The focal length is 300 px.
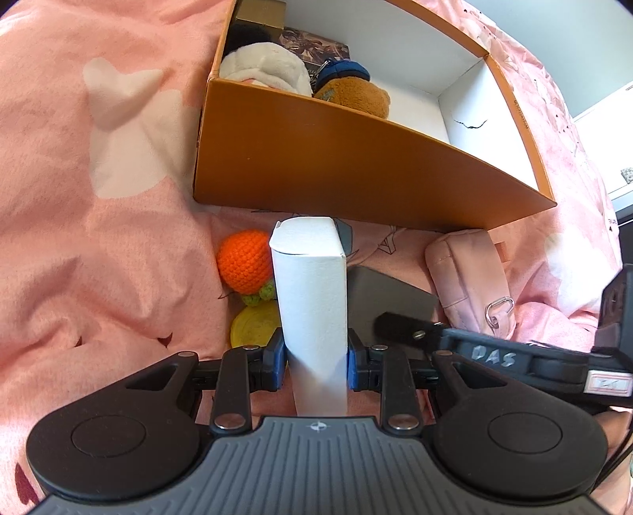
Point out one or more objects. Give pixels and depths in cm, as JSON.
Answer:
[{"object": "yellow disc", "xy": [253, 325], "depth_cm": 17.5}, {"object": "open orange box", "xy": [336, 166], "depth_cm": 15.6}, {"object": "grey box", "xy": [380, 301], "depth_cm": 20.0}, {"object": "tall white carton", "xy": [309, 285], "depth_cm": 9.3}]

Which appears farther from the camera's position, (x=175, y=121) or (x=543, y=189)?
(x=543, y=189)

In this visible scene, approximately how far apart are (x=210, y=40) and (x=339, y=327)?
269 millimetres

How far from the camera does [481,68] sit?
26.8 centimetres

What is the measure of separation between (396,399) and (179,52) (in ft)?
0.891

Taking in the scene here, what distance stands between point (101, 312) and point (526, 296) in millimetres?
388

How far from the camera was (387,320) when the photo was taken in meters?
0.191

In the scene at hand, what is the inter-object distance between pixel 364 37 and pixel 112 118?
269mm

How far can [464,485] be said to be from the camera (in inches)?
1.52

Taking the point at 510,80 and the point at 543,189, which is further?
the point at 510,80

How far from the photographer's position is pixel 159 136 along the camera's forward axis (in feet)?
0.535

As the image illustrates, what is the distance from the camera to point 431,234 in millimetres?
277

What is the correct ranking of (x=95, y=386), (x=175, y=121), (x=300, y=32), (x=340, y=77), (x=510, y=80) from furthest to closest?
(x=510, y=80)
(x=300, y=32)
(x=340, y=77)
(x=175, y=121)
(x=95, y=386)

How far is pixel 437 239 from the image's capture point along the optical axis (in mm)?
261

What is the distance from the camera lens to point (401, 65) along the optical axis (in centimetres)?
29.2

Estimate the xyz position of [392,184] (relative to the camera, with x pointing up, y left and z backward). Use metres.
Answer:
(0.051, -0.047, -0.179)

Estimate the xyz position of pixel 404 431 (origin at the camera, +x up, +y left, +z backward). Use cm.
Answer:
(-3.7, -1.9, -5.6)

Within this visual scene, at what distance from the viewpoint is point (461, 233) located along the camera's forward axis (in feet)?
0.829
